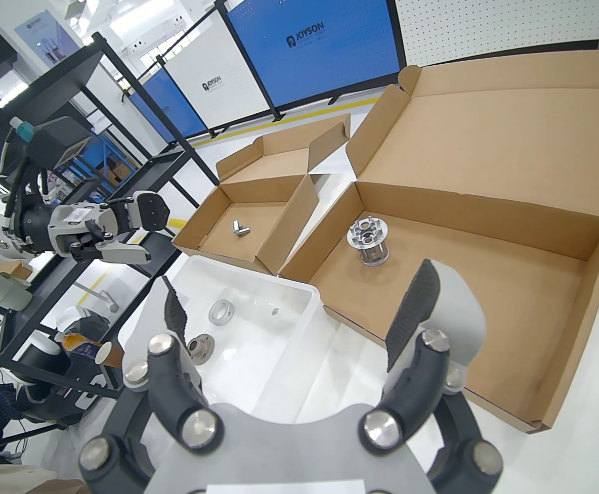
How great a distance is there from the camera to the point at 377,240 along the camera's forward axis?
0.32 meters

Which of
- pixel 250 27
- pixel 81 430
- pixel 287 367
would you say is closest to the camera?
pixel 287 367

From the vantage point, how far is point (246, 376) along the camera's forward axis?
1.168 feet

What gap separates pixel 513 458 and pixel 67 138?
1.715ft

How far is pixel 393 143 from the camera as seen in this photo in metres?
0.39

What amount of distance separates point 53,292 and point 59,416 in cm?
88.6

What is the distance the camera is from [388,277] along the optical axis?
338 millimetres

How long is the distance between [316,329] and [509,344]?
0.20 meters

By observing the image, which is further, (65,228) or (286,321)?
(286,321)

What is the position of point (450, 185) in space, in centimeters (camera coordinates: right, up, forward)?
(19.2, 7.7, 30.2)

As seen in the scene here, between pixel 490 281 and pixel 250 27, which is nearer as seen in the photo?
pixel 490 281

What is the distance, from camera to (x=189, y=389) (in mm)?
68

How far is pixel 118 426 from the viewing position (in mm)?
65

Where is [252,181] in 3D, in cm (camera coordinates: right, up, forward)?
(-11.3, 15.4, 58.8)

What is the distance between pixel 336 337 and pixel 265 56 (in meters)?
2.35

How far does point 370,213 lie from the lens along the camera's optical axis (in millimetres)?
428

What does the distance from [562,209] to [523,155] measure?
0.08 m

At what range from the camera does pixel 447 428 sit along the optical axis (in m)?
0.07

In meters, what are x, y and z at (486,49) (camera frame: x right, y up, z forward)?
(0.974, 1.027, 1.146)

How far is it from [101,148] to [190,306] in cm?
305.8

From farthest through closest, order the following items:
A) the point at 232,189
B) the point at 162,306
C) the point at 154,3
the point at 154,3, the point at 232,189, the point at 162,306

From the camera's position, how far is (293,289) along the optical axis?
307mm

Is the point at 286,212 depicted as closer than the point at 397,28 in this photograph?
Yes
